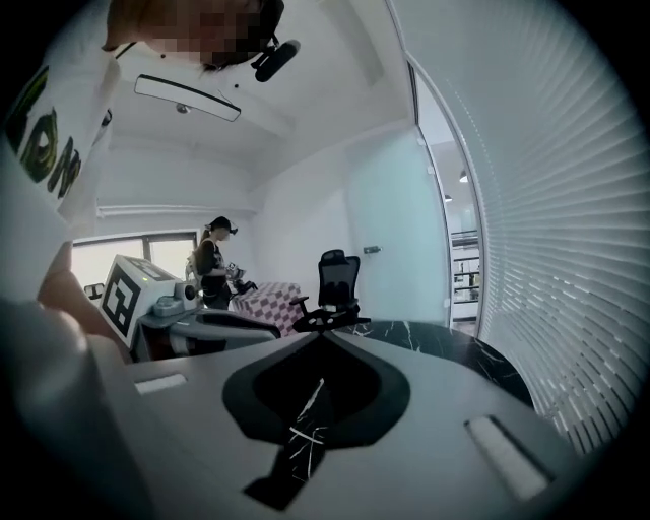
So how far away from us is pixel [209, 304] in this picture? Report lengths in metres. Leave out the unit.

1.24

Pixel [412, 295] is how far from the camera? Report lengths in metres. Leave out the unit.

1.61

Which one's nearer, pixel [196, 325] or pixel [339, 164]?

pixel [196, 325]

Quick one: depth of pixel [404, 263]? Report lengths in metres. Leave out the unit.

1.63

Distance from pixel [339, 164] to pixel [209, 304]? Report lengths in metres. Leave out the unit.

2.28

Depth reading at pixel [363, 147]? Report lengths in metres. Leave out the unit.

1.71

How far does the camera sit from pixel [355, 229]? Report lengths in metres. Leave out the unit.

1.89

